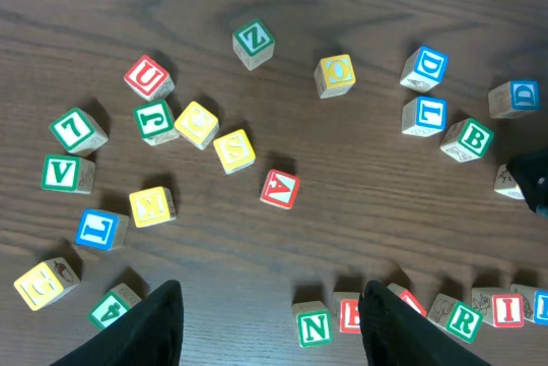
The block seen at 49,281 sits 26.1 centimetres from the gripper's fingertips.
Measured from the fingertips, the red-rimmed cube seen at 279,188 is 20.5 centimetres away.
